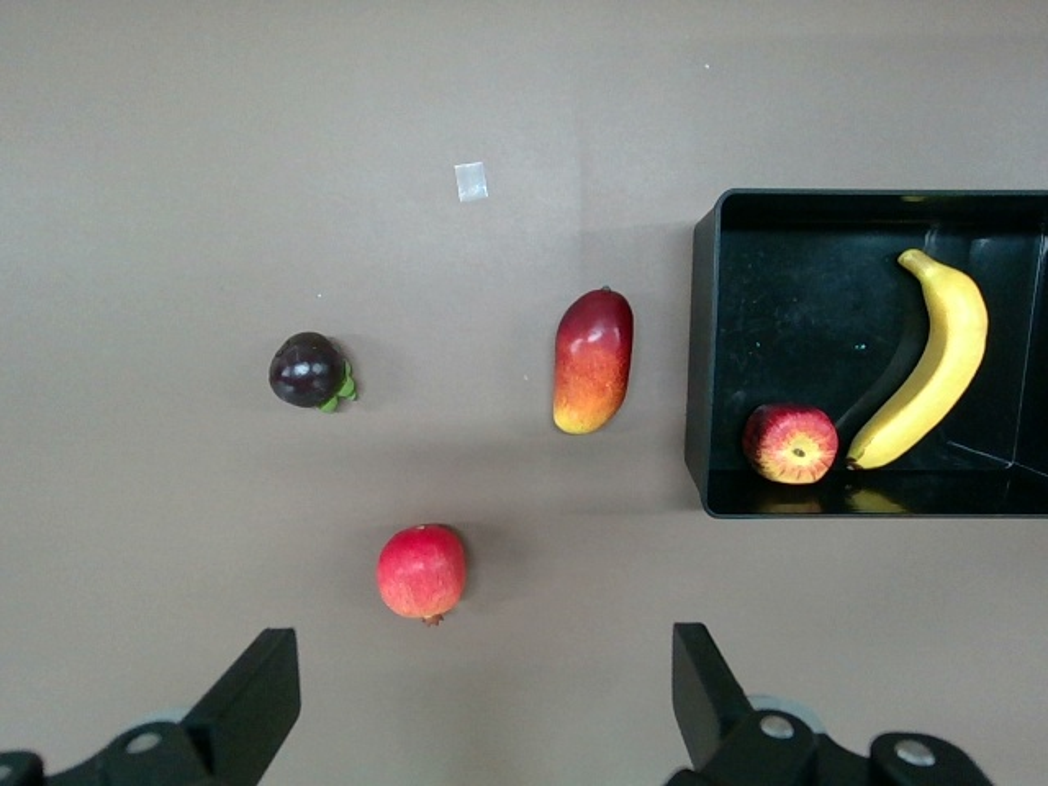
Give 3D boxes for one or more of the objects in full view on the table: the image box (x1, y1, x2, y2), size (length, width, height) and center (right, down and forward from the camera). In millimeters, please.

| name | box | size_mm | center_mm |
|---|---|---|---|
| red pomegranate | [377, 524, 467, 626] | [75, 73, 67] | [-85, 147, 550] |

